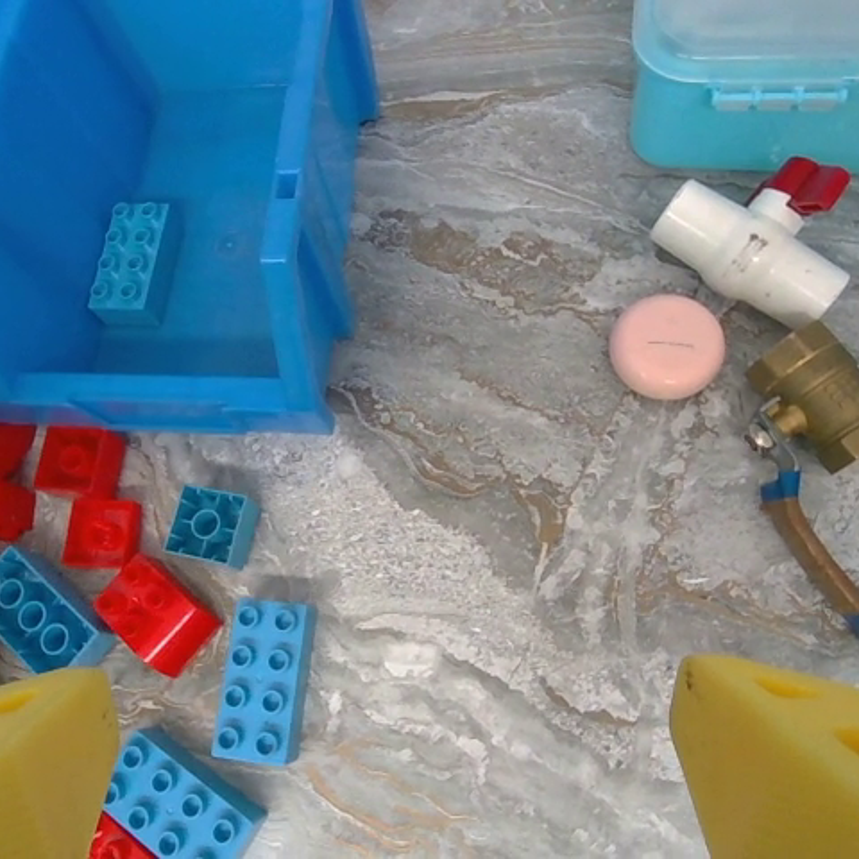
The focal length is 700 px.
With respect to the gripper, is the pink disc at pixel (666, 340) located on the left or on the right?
right
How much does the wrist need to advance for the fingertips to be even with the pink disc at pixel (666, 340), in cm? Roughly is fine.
23
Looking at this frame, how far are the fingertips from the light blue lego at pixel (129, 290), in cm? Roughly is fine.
31
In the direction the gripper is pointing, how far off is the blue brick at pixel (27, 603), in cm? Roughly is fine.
18
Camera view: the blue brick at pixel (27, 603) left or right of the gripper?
left
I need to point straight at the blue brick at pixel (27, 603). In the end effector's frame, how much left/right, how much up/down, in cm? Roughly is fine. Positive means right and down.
(-16, 13)
